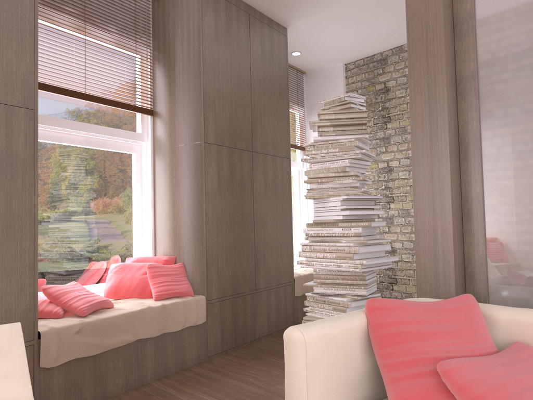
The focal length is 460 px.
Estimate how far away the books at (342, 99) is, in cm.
360.0
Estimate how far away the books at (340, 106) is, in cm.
358.9
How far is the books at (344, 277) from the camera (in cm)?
348.6
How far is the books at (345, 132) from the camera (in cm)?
361.1
